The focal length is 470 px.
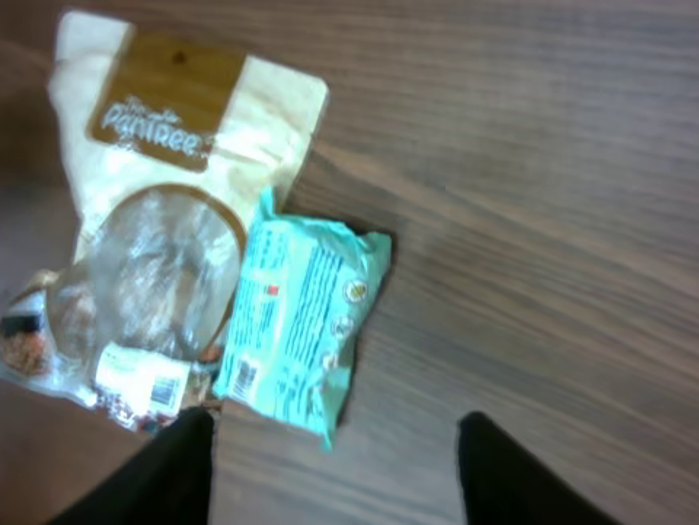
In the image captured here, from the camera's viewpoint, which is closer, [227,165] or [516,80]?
[516,80]

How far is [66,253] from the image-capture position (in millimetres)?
310

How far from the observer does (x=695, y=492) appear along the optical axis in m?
0.213

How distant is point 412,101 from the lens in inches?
8.99

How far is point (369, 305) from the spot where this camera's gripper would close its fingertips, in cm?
13.6

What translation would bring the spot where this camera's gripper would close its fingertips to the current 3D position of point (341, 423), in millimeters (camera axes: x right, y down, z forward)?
(-4, 55, 169)

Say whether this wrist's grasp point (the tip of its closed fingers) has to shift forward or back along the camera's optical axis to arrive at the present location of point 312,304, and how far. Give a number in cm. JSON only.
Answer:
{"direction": "forward", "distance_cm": 13.3}

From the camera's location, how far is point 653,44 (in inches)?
7.69

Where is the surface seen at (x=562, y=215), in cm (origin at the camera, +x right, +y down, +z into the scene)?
(9.7, -2.2, 21.5)

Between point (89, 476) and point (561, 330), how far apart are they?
32.7 centimetres

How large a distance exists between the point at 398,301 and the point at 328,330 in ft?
0.136

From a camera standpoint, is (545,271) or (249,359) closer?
(545,271)

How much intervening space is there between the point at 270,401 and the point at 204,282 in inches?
2.86

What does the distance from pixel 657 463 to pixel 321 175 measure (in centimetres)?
21.2

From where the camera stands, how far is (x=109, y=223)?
0.810 feet

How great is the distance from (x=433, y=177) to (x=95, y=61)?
0.623ft

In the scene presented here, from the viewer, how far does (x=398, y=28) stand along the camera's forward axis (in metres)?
0.226

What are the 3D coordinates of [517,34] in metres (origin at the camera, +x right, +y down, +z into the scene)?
(0.076, -0.102, 0.210)

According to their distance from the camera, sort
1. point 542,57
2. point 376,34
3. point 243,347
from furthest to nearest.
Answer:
point 243,347 > point 376,34 > point 542,57

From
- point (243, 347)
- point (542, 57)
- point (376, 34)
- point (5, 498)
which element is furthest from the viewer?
point (5, 498)

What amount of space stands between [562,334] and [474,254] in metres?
0.056

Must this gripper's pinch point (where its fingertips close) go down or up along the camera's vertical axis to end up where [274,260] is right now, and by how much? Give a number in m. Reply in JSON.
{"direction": "up", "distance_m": 0.035}

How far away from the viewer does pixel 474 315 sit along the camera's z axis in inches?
9.19

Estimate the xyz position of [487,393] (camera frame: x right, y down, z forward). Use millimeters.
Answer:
(69, 65, 237)

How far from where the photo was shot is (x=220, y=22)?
0.254 meters

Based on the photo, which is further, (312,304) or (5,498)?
(5,498)

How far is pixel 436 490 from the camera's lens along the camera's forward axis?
25.2 cm
